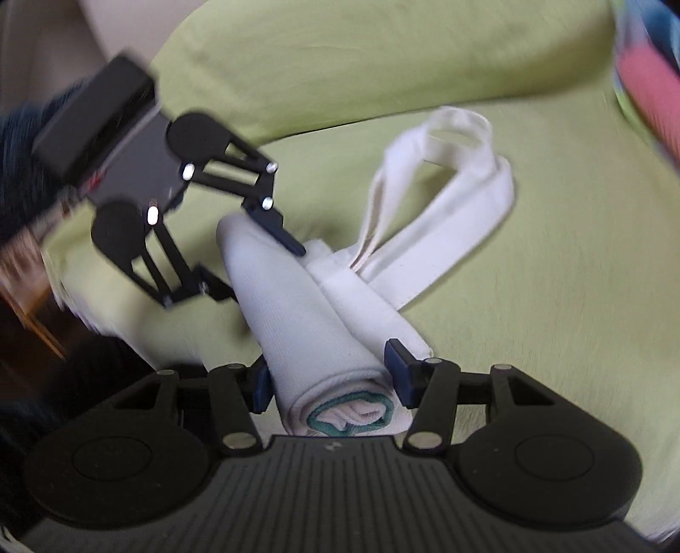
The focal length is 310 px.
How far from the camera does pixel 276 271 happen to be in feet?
0.604

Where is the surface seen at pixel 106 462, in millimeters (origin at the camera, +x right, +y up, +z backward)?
(-42, -35, -40)

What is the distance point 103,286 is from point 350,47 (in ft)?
2.463

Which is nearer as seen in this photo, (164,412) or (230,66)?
(164,412)

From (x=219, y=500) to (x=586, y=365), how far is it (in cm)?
20.3

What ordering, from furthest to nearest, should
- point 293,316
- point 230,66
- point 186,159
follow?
1. point 230,66
2. point 186,159
3. point 293,316

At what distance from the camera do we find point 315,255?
9.49 inches

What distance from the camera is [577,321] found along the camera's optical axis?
16.2 centimetres

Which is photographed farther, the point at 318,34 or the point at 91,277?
the point at 91,277

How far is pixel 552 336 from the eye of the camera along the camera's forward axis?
165mm

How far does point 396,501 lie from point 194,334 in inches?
12.07

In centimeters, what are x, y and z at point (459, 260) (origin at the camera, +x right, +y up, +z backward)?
(10.0, 1.1, -23.7)

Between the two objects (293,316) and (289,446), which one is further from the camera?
(293,316)

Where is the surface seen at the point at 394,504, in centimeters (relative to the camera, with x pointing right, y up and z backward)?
(1.0, -3.6, -3.9)

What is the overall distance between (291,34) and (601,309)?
698mm

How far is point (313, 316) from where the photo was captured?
0.493ft

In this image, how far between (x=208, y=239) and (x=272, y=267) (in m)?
0.312

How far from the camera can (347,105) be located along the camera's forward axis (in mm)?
595

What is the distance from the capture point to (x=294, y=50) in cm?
54.9

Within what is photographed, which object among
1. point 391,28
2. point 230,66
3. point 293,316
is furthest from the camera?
point 230,66

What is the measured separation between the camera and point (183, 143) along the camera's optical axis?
0.670ft

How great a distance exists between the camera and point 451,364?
99mm

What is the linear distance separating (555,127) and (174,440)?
0.517 meters
